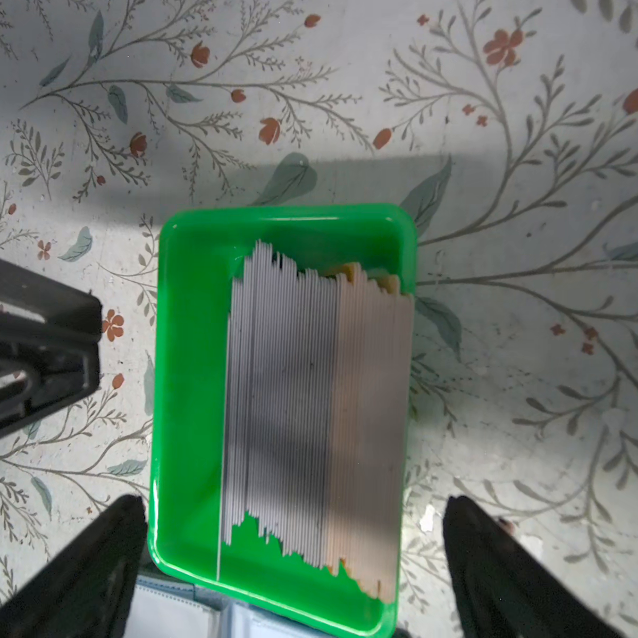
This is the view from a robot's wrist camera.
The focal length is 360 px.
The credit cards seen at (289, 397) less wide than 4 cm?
no
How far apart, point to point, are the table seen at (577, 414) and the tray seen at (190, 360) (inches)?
Somewhere around 5.7 in.
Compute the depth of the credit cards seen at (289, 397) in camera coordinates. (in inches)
About 4.5 in.
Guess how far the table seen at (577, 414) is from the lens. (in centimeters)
12.8 cm.
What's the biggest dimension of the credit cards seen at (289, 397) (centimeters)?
I'd guess 8.4 cm.
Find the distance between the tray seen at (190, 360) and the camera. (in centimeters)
14.6 cm or so.
